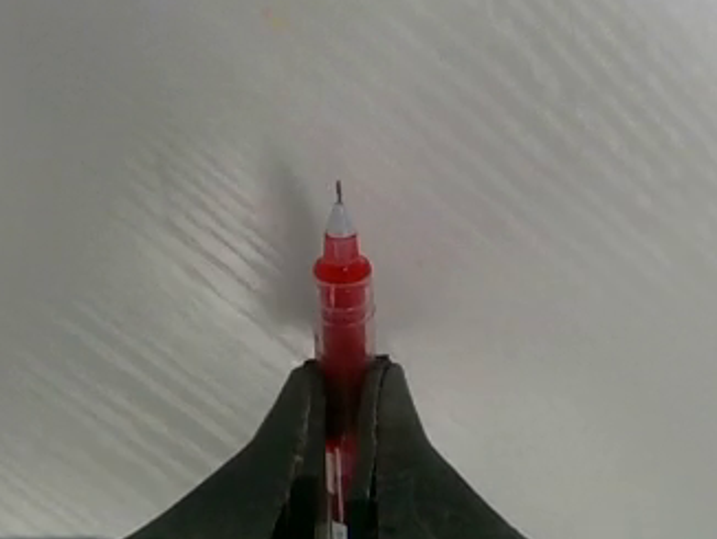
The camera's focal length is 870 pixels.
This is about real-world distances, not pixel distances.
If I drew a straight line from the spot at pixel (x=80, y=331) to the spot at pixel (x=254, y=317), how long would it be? Just about 3.3 cm.
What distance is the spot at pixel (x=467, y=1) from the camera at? The camera is 13.5 cm from the spot at pixel (x=467, y=1).
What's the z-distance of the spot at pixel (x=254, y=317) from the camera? The spot at pixel (x=254, y=317) sits about 16.0 cm away.
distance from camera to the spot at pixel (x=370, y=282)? It's about 14.6 cm away.
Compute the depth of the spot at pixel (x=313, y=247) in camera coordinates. It's roughly 15.4 cm from the lens.
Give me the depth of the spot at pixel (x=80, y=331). Its depth is about 16.3 cm.
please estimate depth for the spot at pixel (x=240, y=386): It's 16.6 cm away.
